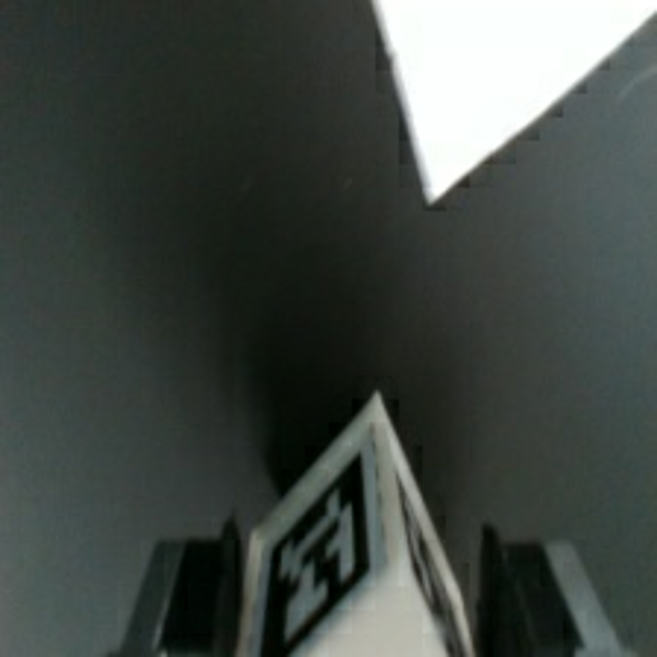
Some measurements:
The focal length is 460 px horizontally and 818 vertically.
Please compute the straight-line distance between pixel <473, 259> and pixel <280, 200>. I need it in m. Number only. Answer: 0.039
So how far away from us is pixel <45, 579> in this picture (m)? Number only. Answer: 0.100
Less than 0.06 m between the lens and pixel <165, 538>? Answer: no
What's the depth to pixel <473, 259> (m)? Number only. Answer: 0.092
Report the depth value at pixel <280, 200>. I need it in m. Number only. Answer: 0.088
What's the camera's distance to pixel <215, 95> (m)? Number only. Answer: 0.085
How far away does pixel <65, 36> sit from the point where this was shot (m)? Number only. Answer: 0.082
